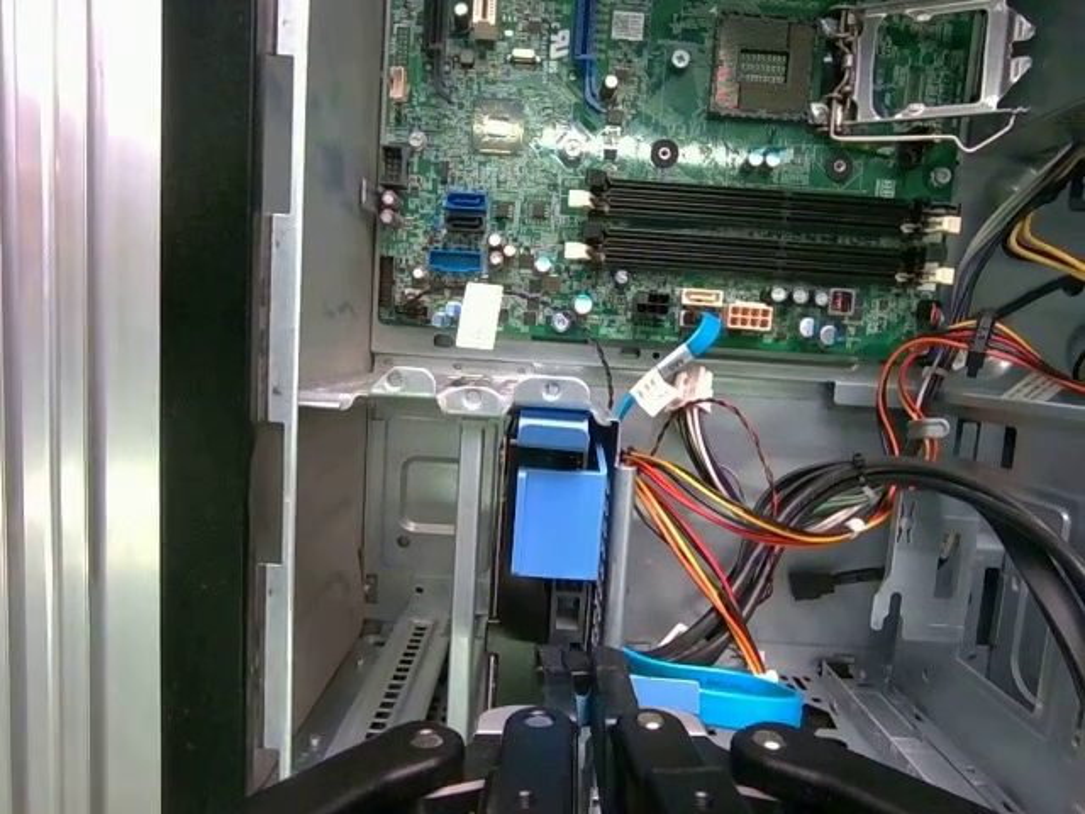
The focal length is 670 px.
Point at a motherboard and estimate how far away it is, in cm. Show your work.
Position in the image: (619, 161)
Opposite edges: (382, 153), (953, 185)
Size in pixels = sqrt((953 - 382)^2 + (185 - 153)^2) = 572 px
True size: about 24.5 cm
Depth = focal length * true size / size in pixels = 670 * 24.5 / 572 = 28.7 cm
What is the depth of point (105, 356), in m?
0.32
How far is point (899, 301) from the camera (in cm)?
29.2
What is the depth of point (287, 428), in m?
0.15
